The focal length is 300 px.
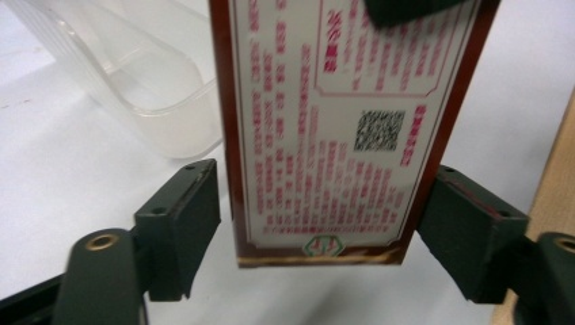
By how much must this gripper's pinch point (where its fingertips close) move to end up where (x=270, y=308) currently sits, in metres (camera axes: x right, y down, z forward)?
(-0.018, 0.061, 0.025)

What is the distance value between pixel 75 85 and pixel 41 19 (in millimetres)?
117

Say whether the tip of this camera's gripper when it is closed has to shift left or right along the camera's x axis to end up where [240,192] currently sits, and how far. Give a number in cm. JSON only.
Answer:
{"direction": "left", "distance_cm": 2.2}

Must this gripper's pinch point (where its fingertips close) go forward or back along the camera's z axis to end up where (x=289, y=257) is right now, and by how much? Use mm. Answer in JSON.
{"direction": "back", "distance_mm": 24}

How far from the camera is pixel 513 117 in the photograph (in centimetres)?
20.7

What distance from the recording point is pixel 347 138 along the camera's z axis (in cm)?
7.0

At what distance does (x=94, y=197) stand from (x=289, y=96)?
0.537 feet

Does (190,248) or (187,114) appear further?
(187,114)

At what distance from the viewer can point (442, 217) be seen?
0.08 meters

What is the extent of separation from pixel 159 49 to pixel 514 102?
0.24 m

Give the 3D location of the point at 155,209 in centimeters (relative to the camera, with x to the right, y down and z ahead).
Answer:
(-2.9, 1.0, 6.5)

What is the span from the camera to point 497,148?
19.2 centimetres

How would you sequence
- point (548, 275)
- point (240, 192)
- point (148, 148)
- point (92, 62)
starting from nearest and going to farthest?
point (548, 275)
point (240, 192)
point (92, 62)
point (148, 148)

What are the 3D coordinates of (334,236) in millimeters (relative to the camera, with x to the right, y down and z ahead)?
(13, 21, 85)

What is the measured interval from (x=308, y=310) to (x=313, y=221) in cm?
7.7

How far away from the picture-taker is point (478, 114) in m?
0.21

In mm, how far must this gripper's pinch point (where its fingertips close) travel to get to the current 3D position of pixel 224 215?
73

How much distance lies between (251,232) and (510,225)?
6.3 cm

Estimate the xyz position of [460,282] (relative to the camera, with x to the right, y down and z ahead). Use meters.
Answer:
(0.044, 0.031, 0.075)

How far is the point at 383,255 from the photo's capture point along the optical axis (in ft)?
0.29

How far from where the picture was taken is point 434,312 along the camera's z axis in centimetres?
13.6

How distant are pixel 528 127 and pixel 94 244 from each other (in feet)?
0.83

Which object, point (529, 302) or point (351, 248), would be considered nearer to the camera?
point (529, 302)

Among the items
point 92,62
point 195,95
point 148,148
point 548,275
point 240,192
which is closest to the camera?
point 548,275

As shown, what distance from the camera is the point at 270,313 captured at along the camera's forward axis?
5.40 inches

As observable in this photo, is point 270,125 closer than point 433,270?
Yes

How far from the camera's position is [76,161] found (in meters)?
0.19
